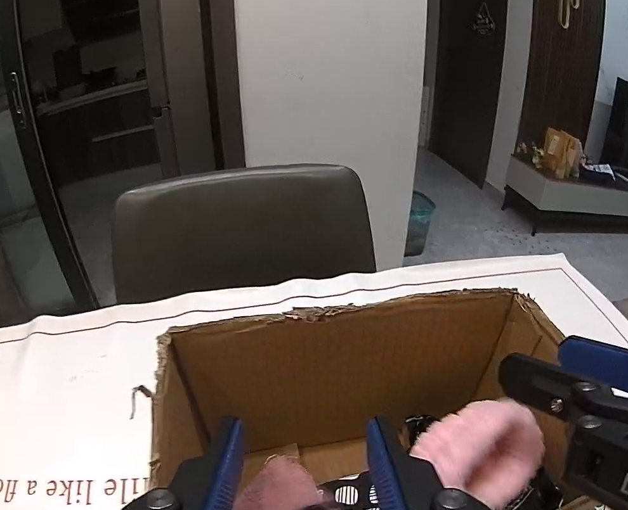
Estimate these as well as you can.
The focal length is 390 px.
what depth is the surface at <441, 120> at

roughly 3111 millimeters

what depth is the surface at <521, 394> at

roughly 129 millimeters

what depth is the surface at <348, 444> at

roughly 287 millimeters

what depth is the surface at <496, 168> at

roughly 2469 millimeters

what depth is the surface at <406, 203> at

roughly 1422 millimeters

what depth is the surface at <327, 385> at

roughly 248 millimeters

